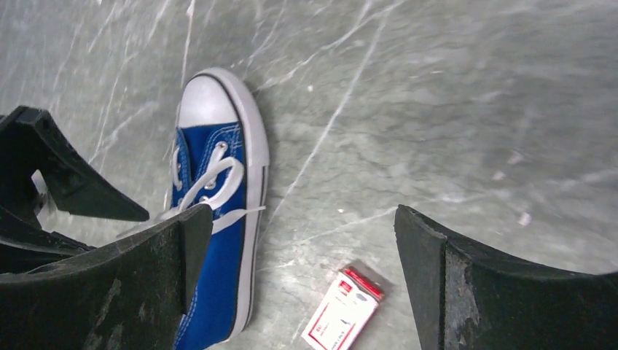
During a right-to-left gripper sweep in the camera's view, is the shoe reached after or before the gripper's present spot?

after

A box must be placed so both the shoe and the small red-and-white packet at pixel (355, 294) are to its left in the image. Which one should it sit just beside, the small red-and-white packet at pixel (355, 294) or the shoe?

the small red-and-white packet

